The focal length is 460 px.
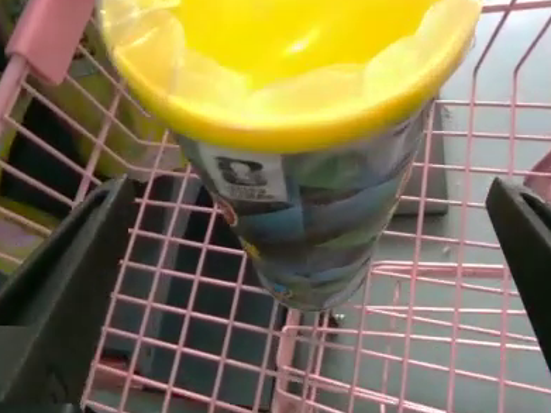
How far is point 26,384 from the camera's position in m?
0.070

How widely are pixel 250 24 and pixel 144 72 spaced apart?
1.8cm

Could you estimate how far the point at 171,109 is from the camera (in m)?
0.069

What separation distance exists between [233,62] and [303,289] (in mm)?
117

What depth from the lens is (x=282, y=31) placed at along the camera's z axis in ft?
0.231

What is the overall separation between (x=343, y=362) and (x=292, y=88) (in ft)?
2.438

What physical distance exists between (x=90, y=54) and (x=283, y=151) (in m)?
0.303

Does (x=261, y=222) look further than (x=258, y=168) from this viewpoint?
Yes

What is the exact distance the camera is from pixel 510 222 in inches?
4.38

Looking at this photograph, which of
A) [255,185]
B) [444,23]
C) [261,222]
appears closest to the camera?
[444,23]

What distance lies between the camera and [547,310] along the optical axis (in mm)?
95

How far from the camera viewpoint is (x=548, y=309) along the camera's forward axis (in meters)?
0.095

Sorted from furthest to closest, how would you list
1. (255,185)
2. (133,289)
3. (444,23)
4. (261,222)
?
(133,289) > (261,222) > (255,185) > (444,23)

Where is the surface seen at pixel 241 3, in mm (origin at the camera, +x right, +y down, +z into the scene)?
(-5, -32, 72)

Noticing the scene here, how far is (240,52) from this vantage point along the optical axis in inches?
2.77

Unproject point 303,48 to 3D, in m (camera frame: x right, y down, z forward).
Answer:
(0.004, -0.024, 0.070)

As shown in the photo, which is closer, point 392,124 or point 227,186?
point 392,124

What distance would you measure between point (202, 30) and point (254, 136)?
0.062ft

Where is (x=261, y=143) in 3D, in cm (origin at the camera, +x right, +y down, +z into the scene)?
(-0.2, -0.9, 6.9)

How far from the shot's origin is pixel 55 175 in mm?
465

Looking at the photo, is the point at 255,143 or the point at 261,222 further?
the point at 261,222

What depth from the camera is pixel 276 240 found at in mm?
118
